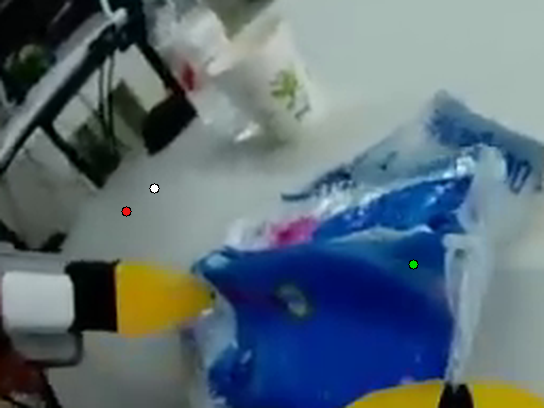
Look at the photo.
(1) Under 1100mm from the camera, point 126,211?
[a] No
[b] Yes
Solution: b
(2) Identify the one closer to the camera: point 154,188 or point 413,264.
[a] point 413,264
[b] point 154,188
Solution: a
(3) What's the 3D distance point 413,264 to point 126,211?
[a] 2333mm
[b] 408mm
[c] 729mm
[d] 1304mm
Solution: b
